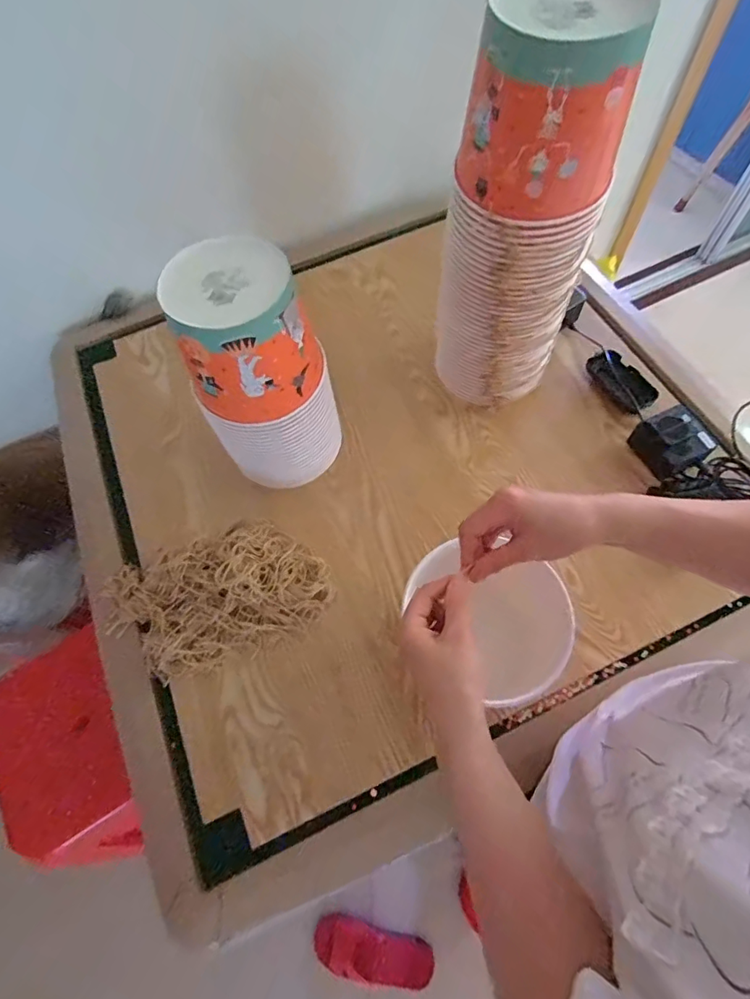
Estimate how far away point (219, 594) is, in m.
0.58
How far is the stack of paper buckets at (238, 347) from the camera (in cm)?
58.2
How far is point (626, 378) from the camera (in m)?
0.70
